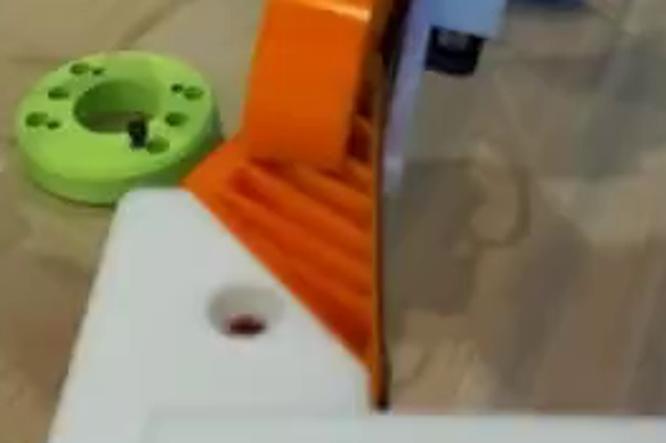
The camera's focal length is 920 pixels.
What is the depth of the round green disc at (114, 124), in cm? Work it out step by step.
Actual size ≈ 8.4 cm
Edge pixels: (23, 154), (211, 94)
Apparent size = √((211 - 23)² + (154 - 94)²) = 197 px
Distance = focal length · actual size / apparent size = 920 · 8.4 / 197 = 39.2 cm
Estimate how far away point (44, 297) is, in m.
0.35
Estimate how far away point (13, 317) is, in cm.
34.5
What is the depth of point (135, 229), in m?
0.16
